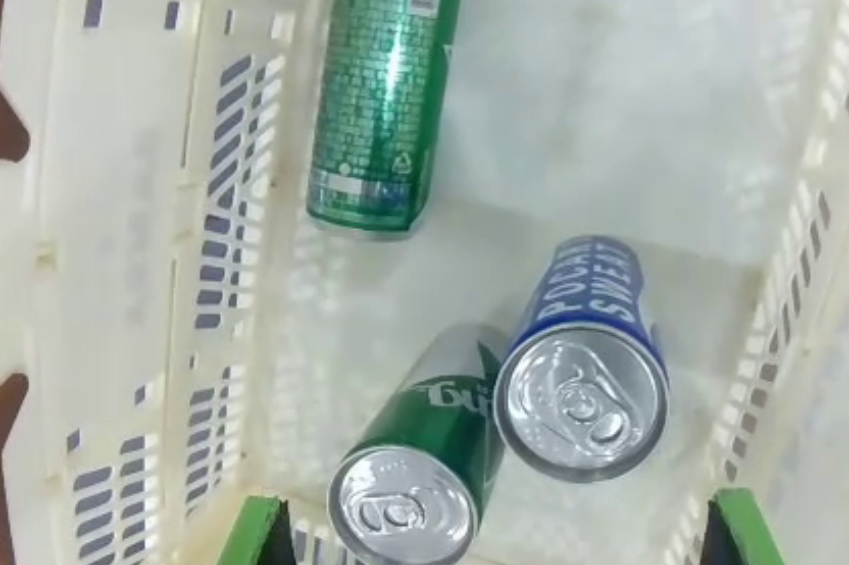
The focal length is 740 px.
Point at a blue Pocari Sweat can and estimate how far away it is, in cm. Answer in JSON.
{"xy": [582, 378], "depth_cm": 20.9}
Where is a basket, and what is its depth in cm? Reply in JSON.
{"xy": [774, 43], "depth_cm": 28.1}
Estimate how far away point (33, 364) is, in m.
0.202
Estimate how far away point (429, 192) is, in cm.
31.1
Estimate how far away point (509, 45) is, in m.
0.308
